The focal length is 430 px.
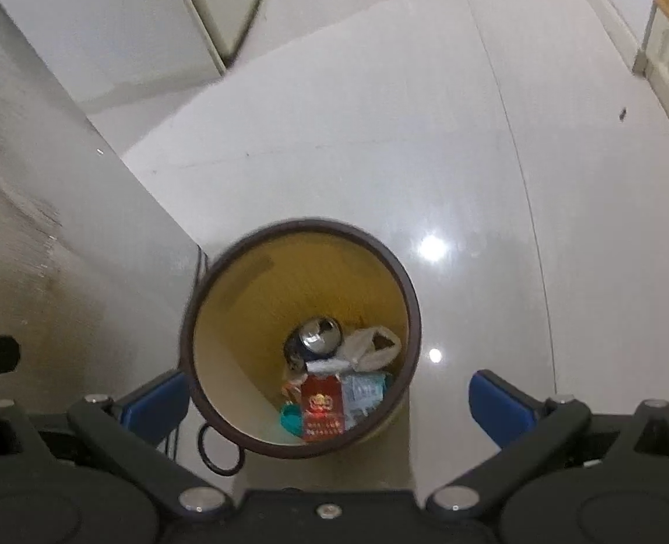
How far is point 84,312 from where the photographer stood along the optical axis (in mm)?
454

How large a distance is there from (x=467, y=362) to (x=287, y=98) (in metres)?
0.710

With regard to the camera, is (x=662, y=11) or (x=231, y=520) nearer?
(x=231, y=520)

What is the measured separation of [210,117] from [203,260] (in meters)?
0.419

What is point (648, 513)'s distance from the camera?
43mm

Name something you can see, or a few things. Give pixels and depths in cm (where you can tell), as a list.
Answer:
- red packet [321,407]: 52.1 cm
- crushed blue can [315,338]: 57.6 cm
- dark ring [219,452]

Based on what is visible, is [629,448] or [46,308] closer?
[629,448]

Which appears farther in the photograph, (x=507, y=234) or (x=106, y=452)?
(x=507, y=234)

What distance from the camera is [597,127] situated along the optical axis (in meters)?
0.746

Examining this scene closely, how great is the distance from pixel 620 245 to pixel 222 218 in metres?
0.752

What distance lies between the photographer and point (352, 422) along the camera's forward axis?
535mm

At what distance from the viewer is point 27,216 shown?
36.7 centimetres

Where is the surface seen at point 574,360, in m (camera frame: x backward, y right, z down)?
(-0.581, 0.366, 0.135)

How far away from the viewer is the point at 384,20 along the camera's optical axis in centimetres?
103.0

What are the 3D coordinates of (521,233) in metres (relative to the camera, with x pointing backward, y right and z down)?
(-0.689, 0.318, -0.065)

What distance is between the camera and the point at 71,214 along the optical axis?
1.435 ft

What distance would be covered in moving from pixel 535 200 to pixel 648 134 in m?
0.352

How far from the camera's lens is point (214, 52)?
997mm
